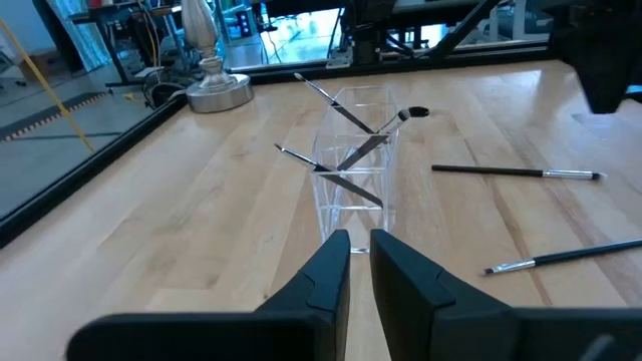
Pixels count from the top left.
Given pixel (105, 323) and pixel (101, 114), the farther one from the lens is pixel (101, 114).
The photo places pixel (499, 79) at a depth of 54.9 centimetres.
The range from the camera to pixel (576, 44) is 27.4 centimetres.
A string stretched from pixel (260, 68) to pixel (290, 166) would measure 42.3 centimetres.
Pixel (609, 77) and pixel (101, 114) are 377.7 centimetres apart.
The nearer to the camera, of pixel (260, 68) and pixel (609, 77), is pixel (609, 77).
